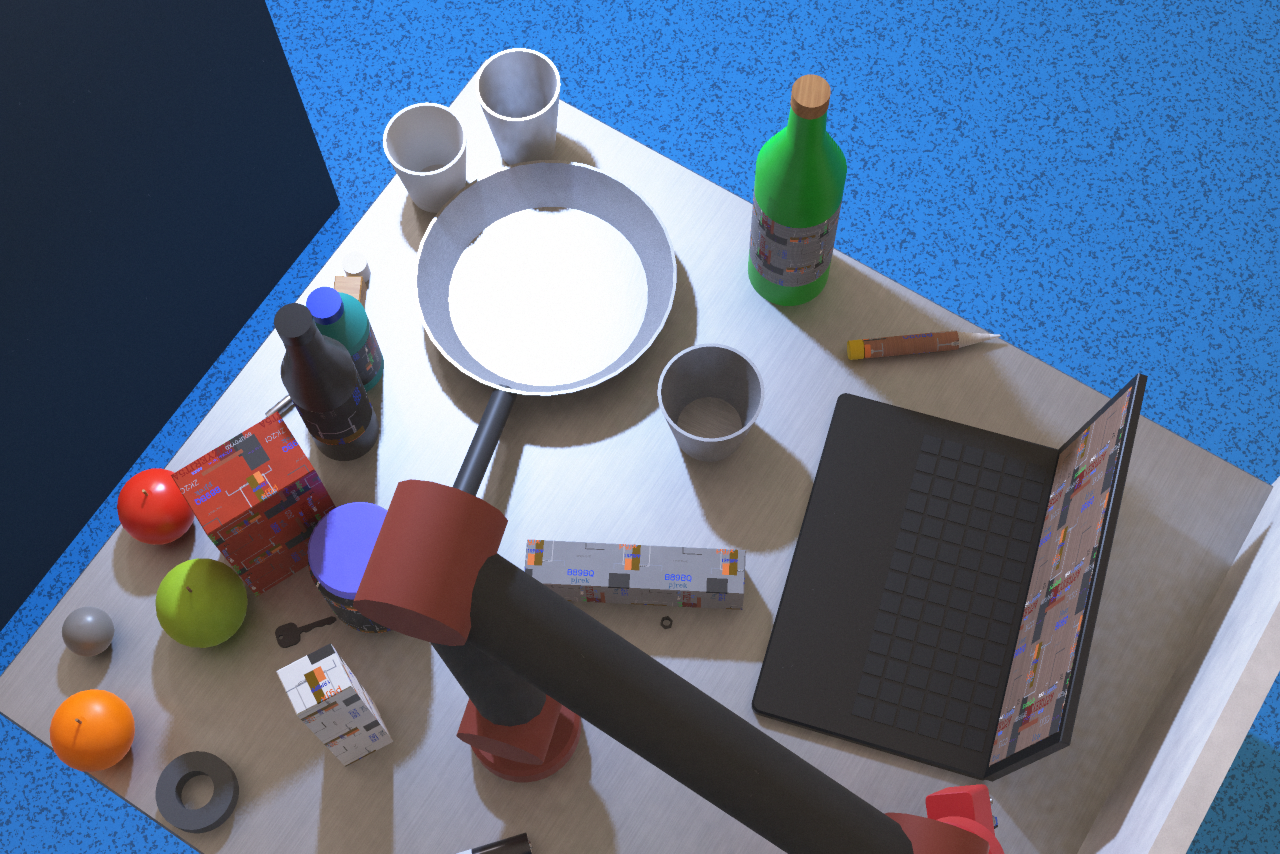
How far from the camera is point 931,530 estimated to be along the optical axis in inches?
58.73

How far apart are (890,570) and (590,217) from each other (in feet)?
1.448

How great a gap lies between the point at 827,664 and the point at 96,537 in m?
1.116

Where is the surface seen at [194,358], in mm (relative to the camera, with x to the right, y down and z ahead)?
(-574, -88, 2207)

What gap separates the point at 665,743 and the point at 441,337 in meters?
0.606

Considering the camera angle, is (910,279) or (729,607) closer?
(729,607)

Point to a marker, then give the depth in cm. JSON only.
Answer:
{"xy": [913, 344], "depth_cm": 155.4}

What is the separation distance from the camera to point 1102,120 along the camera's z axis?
2.371 m

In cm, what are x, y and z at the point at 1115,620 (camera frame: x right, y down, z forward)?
(40.9, 16.6, 147.2)

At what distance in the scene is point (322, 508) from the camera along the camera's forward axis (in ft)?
4.675

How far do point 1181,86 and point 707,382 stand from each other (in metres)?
1.186

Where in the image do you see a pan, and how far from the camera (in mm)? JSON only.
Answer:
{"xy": [541, 286], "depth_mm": 1599}

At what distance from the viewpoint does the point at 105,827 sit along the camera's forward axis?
2036 millimetres

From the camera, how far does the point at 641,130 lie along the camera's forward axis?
238.1 cm

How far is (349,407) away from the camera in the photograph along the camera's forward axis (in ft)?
4.760

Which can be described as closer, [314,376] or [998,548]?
[314,376]

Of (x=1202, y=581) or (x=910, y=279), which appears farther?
(x=910, y=279)

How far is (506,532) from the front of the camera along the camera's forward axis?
1513 millimetres

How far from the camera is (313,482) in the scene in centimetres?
137.3
